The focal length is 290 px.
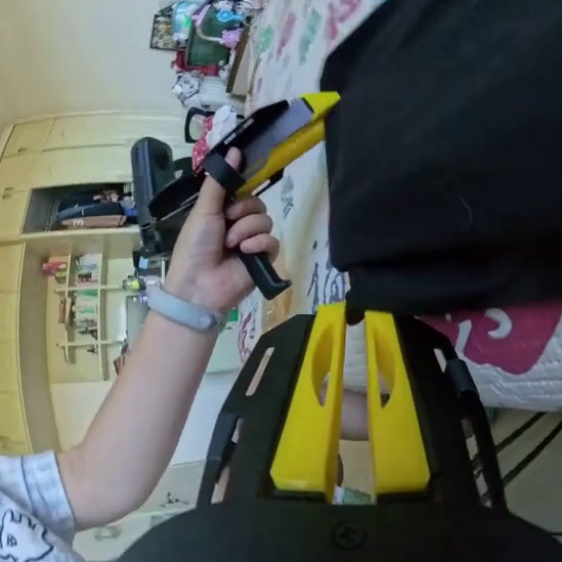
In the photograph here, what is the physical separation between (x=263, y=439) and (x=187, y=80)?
2.40 meters

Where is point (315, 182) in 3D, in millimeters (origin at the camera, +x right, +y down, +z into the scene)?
(37, -117, 333)

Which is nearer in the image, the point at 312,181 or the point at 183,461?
the point at 312,181

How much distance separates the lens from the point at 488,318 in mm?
105

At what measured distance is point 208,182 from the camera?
225mm

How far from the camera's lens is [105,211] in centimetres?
224.0

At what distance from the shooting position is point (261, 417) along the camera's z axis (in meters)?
0.07

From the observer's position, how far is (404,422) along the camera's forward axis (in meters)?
0.06

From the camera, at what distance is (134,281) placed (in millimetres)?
2473

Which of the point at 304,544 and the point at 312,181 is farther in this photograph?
the point at 312,181

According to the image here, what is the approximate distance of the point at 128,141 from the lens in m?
2.43

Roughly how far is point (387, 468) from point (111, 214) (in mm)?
2700

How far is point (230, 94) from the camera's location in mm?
1880

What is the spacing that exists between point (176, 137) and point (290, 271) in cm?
271.0

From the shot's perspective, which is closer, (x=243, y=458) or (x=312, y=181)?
(x=243, y=458)

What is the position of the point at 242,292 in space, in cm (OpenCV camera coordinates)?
(-3.5, 1.0, 26.3)

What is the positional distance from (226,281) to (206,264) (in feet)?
0.08

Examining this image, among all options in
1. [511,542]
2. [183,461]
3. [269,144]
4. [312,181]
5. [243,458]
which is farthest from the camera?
[183,461]

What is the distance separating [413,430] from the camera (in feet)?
0.20

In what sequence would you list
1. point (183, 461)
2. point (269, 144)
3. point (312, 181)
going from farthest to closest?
point (183, 461)
point (312, 181)
point (269, 144)

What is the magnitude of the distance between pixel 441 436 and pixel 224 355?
255.9cm

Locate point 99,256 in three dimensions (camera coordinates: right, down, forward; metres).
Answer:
(-1.730, -0.263, 2.540)

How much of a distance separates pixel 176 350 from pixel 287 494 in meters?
0.21
